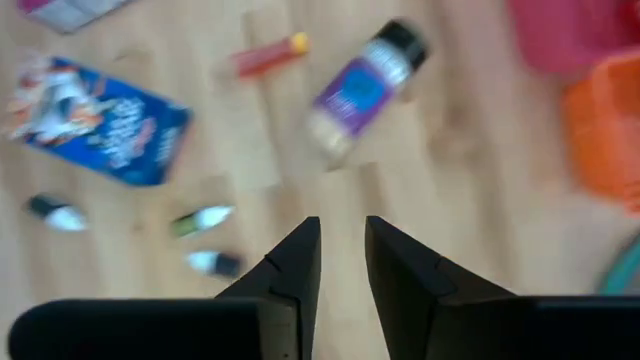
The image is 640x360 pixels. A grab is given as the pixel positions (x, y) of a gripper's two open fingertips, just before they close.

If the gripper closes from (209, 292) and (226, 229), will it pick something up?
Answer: Yes

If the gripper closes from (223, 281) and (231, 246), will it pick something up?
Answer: Yes

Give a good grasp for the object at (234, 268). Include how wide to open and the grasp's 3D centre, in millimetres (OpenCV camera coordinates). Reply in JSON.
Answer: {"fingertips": [[211, 281], [220, 240]], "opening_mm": 38, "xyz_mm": [-90, 73, 288]}

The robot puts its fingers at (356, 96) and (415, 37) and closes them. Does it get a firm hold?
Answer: No

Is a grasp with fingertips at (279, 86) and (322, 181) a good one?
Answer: No

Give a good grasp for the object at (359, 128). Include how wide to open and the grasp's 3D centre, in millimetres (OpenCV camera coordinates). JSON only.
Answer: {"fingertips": [[331, 67], [391, 119]], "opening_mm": 66, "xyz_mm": [37, -71, 269]}

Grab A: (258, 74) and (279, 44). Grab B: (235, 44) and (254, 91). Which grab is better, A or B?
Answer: B

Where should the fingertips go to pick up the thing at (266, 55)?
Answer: [[264, 38], [279, 77]]

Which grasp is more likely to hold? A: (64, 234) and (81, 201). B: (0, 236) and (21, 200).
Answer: A

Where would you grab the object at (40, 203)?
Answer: [[54, 231], [74, 194]]

